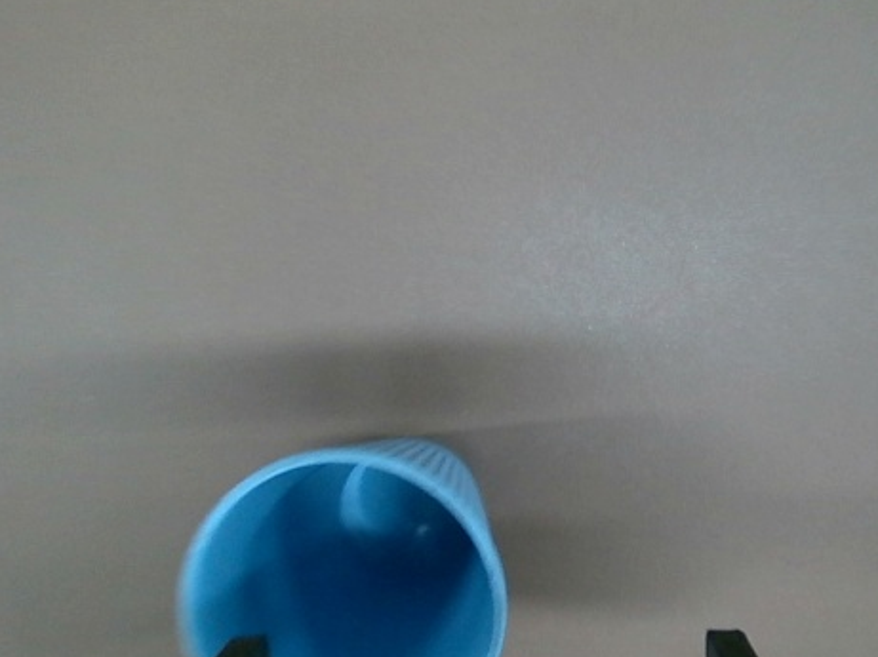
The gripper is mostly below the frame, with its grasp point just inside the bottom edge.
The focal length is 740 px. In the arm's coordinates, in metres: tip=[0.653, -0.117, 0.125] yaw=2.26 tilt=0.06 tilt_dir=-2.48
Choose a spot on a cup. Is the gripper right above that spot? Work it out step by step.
Cup: at (353, 555)
Going straight down, the gripper lands at: (507, 511)
Gap right in the picture ≈ -0.057 m
Gap up in the picture ≈ -0.013 m
Picture right, in the arm's axes = (cos(yaw), sin(yaw)) = (cos(2.26), sin(2.26)) = (-0.636, 0.772)
Picture up, in the arm's axes = (-sin(yaw), cos(yaw)) = (-0.772, -0.636)
Move = gap right * picture right + gap up * picture up = -0.057 * (-0.636, 0.772) + (-0.013) * (-0.772, -0.636) = (0.046, -0.036) m
Target = tip + move = (0.653, -0.117) + (0.046, -0.036) = (0.699, -0.153) m
Length of the move = sqrt(0.046^2 + (-0.036)^2) = 0.058 m
Lined up (within 0.02 m)? 0.058 >= 0.02, so no
